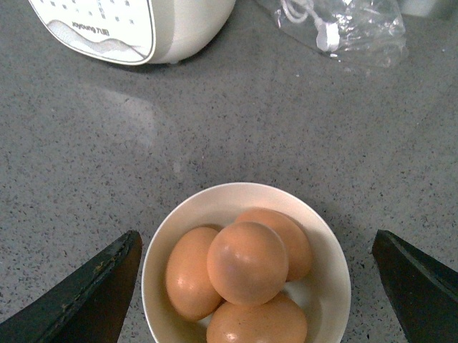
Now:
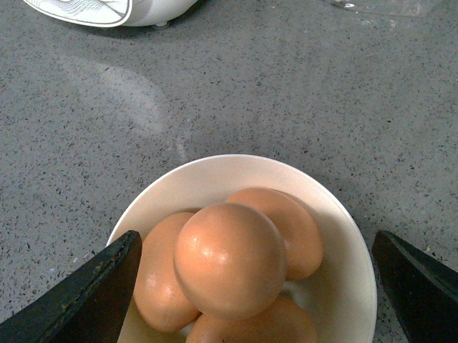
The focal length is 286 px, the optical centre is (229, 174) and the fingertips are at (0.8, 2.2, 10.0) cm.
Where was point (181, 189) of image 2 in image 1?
[200, 210]
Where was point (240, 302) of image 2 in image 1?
[257, 291]
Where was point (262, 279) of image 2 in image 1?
[272, 275]
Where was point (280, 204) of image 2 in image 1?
[280, 222]
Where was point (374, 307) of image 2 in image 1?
[349, 303]
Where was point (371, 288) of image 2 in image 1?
[347, 289]
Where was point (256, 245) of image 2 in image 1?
[269, 252]
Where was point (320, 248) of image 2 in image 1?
[310, 257]
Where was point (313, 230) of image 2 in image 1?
[305, 243]
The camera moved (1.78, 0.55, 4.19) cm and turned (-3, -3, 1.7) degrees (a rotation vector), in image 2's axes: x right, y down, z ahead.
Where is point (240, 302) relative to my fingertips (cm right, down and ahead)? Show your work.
Same point in image 1: (257, 291)
Lens distortion: small
Corrected for the turn = (257, 291) rotated by (3, 3, -1.7) degrees = (275, 274)
Parallax in x = 275 − 240 = 35 px
Pixels from centre = 275 − 229 = 46 px
Depth = (focal length × move right − pixels from centre × move ahead) / parallax = (286 × 1.78 − 46 × 4.19) / 35 = (509.08 − 192.74) / 35 = 316.34 / 35 = 9.0 cm
Right of the camera = (x − centre x) × depth / focal length = (240 − 229) × 9.0 / 286 = 0.3 cm
Down from the camera = (y − centre y) × depth / focal length = (302 − 174) × 9.0 / 286 = 4.0 cm
From the fingertips = (right, down, depth) − fingertips = (0.3, 4.0, 9.0) − (0.8, 2.2, 10.0) = (-0.5, 1.8, -1.0) cm
Between the fingers? maybe
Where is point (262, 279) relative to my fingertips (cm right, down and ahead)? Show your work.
Same point in image 1: (272, 275)
Lens distortion: small
Corrected for the turn = (272, 275) rotated by (3, 3, -1.7) degrees = (289, 258)
Parallax in x = 289 − 262 = 27 px
Pixels from centre = 289 − 229 = 60 px
Depth = (focal length × move right − pixels from centre × move ahead) / parallax = (286 × 1.78 − 60 × 4.19) / 27 = (509.08 − 251.4) / 27 = 257.68 / 27 = 9.5 cm
Right of the camera = (x − centre x) × depth / focal length = (262 − 229) × 9.5 / 286 = 1.1 cm
Down from the camera = (y − centre y) × depth / focal length = (279 − 174) × 9.5 / 286 = 3.5 cm
From the fingertips = (right, down, depth) − fingertips = (1.1, 3.5, 9.5) − (0.8, 2.2, 10.0) = (0.3, 1.3, -0.5) cm
Between the fingers? yes
